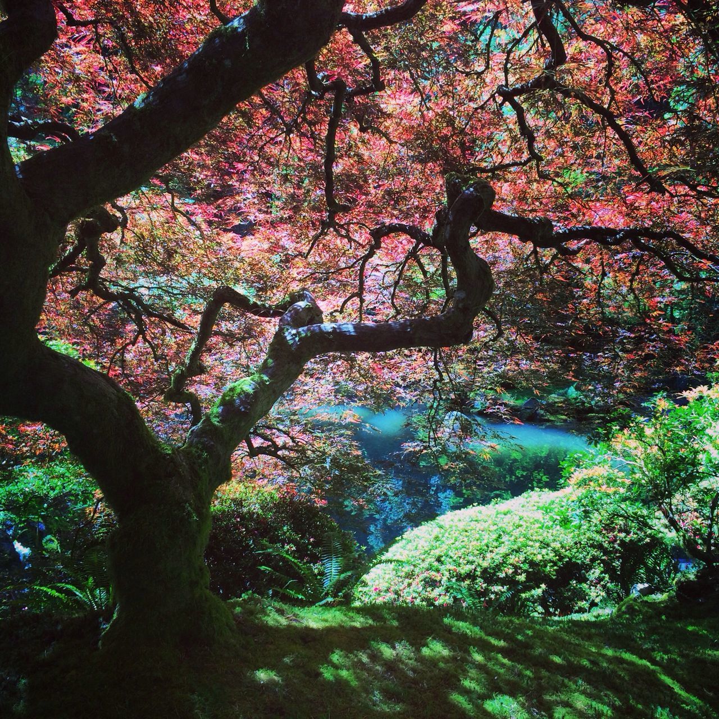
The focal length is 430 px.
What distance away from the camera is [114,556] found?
2.30 m

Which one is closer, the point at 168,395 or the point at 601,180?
the point at 168,395

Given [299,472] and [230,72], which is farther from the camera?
[299,472]

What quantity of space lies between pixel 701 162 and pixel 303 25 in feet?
9.25

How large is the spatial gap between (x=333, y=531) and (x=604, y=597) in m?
3.52

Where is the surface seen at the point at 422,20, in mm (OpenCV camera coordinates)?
(569, -3050, 3891)

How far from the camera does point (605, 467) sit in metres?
5.29

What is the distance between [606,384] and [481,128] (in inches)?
209

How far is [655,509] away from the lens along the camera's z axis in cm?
494

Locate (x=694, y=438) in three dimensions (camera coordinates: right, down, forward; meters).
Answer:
(3.57, 0.85, 4.61)

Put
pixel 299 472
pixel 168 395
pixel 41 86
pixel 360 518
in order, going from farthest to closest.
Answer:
1. pixel 360 518
2. pixel 299 472
3. pixel 41 86
4. pixel 168 395

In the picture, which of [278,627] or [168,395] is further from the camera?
[168,395]

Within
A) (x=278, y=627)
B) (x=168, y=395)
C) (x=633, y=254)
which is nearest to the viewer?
(x=278, y=627)

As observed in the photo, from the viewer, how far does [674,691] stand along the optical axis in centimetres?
263

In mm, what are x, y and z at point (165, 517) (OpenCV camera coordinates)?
(-1060, 866, 2369)

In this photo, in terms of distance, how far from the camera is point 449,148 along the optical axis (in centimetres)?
445

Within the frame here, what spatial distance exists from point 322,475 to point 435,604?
2485 mm

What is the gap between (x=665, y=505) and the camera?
15.3 feet

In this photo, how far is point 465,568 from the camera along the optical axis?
16.8 feet

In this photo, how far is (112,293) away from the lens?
15.8 feet

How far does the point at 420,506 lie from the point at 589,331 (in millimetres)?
6315

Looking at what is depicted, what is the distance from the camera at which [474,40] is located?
402cm

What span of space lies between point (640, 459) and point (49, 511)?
678 centimetres
